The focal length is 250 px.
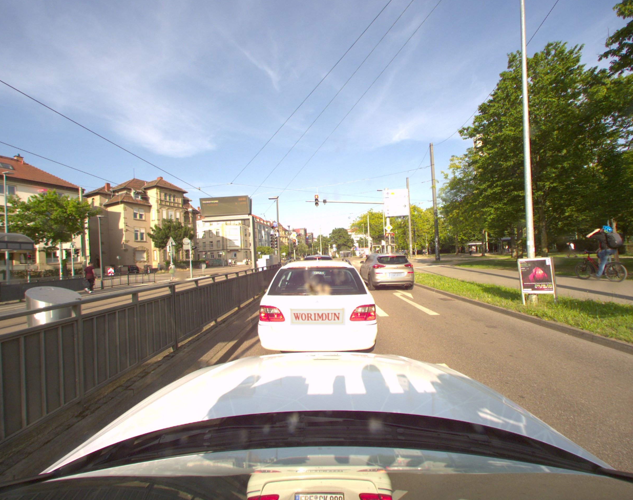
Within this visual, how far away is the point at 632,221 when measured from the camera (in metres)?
11.9

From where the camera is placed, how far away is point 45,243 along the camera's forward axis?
1189 inches

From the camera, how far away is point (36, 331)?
6.34 meters

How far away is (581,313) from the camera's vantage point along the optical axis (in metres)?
5.21

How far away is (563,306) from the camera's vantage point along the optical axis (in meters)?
5.85

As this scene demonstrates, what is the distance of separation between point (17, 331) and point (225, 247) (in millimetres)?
70877

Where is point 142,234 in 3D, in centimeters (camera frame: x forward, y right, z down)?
(4714, -3203, -270)

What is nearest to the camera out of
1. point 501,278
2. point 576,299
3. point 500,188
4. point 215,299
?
point 215,299

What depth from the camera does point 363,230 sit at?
68319 millimetres

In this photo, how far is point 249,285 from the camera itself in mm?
7555

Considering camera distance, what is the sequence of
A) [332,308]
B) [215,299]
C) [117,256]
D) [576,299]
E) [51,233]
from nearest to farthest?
[332,308] < [215,299] < [576,299] < [51,233] < [117,256]

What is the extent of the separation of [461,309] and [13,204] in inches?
1592

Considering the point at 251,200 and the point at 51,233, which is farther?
the point at 51,233

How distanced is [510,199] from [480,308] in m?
12.3

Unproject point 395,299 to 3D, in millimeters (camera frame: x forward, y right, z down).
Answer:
(8870, 2757, 1709)

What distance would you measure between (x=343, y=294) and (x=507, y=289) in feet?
25.4

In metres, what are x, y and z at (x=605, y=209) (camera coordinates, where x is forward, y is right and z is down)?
(10.79, 12.30, -1.70)

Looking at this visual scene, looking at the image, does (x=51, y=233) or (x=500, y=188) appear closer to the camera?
(x=500, y=188)

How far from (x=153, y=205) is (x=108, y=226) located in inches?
328

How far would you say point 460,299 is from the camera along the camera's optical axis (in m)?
8.38

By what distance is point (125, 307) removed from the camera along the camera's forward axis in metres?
2.79

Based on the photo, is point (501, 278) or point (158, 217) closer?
point (501, 278)

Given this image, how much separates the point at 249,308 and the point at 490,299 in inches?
272
